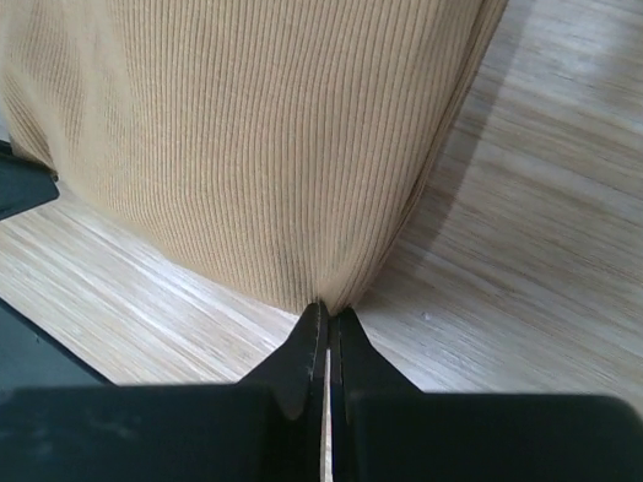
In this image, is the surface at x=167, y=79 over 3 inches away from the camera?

Yes.

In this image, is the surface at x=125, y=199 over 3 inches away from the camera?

Yes.

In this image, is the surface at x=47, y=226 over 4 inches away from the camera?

Yes.

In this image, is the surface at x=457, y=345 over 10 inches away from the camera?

No.

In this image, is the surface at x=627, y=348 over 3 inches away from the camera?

Yes.

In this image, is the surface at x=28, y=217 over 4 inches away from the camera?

Yes.

